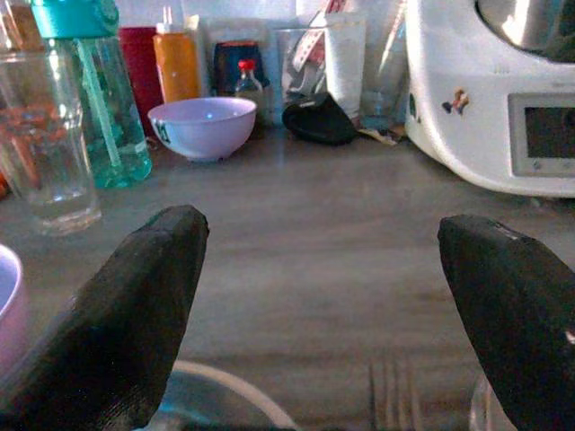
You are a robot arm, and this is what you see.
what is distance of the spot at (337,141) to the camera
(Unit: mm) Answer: 518 millimeters.
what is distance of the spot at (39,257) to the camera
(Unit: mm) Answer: 299 millimeters.
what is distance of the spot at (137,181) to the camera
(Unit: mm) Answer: 422 millimeters.
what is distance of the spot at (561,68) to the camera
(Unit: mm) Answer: 349 millimeters.
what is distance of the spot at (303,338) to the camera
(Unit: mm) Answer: 211 millimeters.
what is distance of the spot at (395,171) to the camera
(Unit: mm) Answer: 432 millimeters.
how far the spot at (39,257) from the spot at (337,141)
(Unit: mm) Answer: 375 millimeters.
